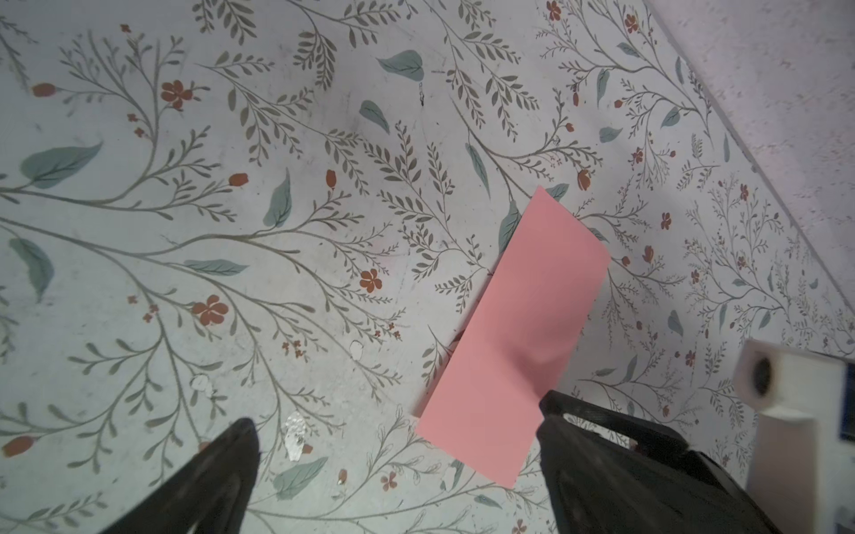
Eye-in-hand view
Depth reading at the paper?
23.6 cm
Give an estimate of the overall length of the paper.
20.5 cm
